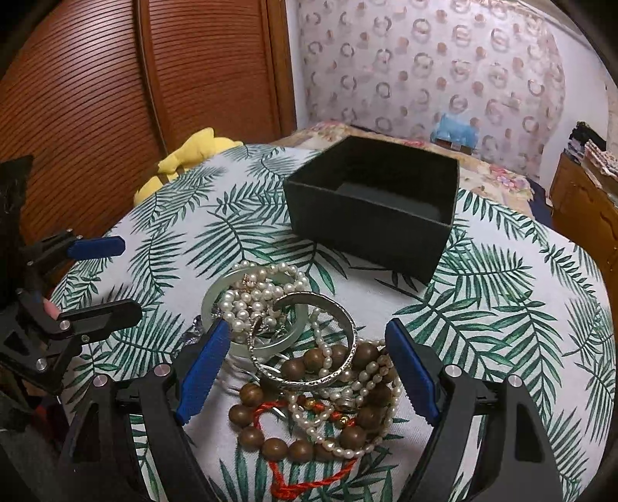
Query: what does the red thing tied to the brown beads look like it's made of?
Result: Thin cord or thread
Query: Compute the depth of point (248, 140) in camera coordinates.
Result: Depth: 112.3 centimetres.
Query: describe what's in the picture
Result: Black gripper fingers with blue pads reach toward a pile of bangles and beaded jewelry on a leaf-print table, with an open black box behind it and a curtain and brown shutter-like door in the background.
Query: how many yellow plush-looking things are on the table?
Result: There is one, at the far left edge of the table.
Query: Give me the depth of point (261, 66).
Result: That's 94.1 centimetres.
